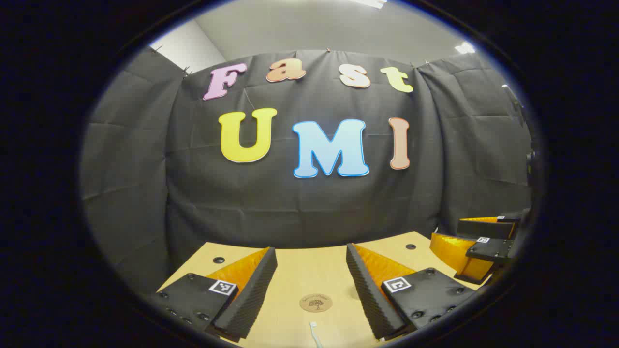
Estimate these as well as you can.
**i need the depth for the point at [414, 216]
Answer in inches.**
32.5 in

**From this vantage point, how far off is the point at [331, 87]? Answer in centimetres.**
80.9 cm

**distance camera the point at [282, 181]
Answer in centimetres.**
83.3 cm

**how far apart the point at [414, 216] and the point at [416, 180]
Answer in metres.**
0.276 m

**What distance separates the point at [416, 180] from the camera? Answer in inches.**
32.2 in

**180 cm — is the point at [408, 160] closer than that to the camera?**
yes

